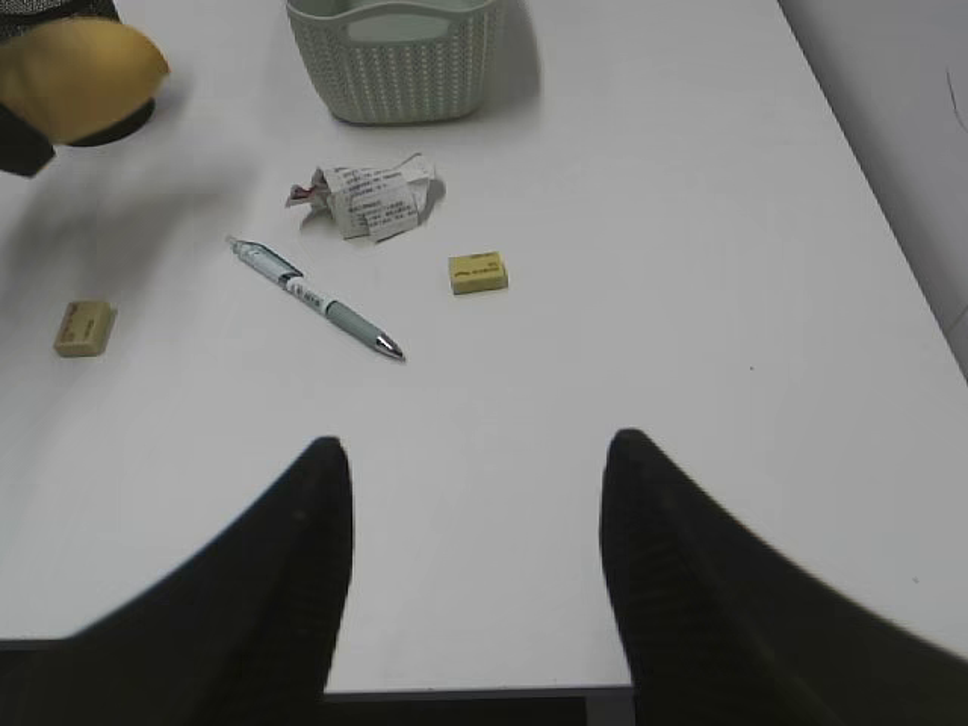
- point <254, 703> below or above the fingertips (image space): Below
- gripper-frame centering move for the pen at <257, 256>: Left: 12.9 cm / down: 7.1 cm
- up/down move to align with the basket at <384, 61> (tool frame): Up: 3.5 cm
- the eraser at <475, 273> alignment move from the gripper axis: Right: 0.4 cm / down: 7.5 cm
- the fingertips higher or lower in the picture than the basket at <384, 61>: Lower
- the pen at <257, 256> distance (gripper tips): 36.8 cm
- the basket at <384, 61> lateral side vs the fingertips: Left
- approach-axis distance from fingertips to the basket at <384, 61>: 41.9 cm
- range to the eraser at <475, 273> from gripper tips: 32.4 cm
